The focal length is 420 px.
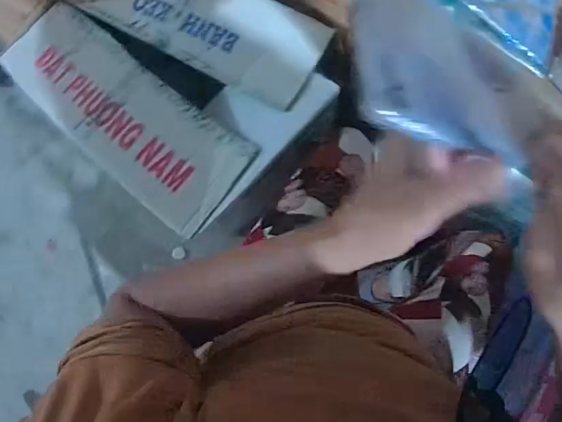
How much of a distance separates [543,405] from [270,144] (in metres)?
0.492

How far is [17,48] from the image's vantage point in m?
0.589

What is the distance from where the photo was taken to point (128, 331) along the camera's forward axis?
0.240 meters

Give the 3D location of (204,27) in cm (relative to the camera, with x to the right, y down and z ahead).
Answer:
(-12.4, -29.7, 62.5)

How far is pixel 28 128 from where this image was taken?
104.8cm

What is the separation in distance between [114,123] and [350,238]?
1.623 ft

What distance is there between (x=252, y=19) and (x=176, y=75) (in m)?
0.156

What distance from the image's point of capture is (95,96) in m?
0.605

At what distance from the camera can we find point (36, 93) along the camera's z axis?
58.7 centimetres

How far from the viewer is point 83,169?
1033 mm

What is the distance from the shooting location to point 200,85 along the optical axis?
62.9 cm

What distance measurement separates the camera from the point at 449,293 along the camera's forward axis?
1.950 ft

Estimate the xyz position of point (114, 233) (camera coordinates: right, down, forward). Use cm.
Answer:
(-42.2, 6.8, 101.1)

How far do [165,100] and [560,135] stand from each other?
1.856 feet

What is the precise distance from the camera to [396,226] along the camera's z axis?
0.213 metres

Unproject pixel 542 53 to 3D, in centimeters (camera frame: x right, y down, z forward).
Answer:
(32.7, -17.5, 41.3)
